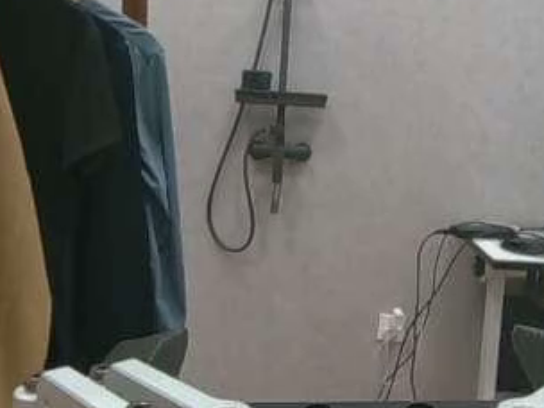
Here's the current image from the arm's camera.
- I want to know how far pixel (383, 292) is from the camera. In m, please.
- 2.292m
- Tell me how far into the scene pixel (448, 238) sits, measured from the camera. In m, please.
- 2.219m
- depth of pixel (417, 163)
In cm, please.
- 222.9cm
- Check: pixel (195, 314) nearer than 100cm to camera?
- No
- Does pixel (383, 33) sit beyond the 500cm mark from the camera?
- No
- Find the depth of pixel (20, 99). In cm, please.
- 102.6cm
